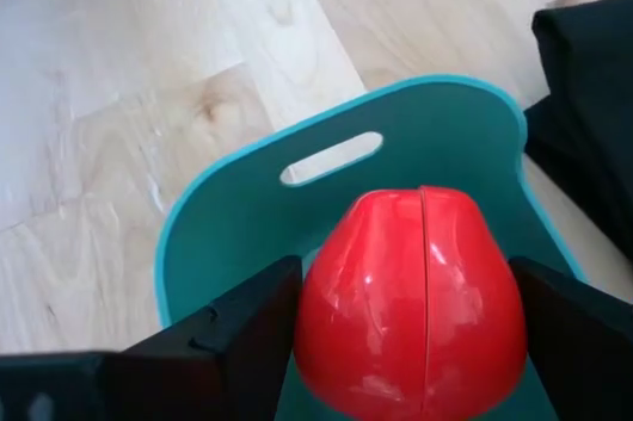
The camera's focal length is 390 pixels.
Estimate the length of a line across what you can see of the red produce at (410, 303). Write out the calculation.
True size ≈ 5.2 cm
Endpoints: (299, 303), (521, 303)
Size in the image = 521 - 299 = 222 px
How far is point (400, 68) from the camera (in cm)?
17.6
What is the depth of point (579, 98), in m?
0.13
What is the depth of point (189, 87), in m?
0.19
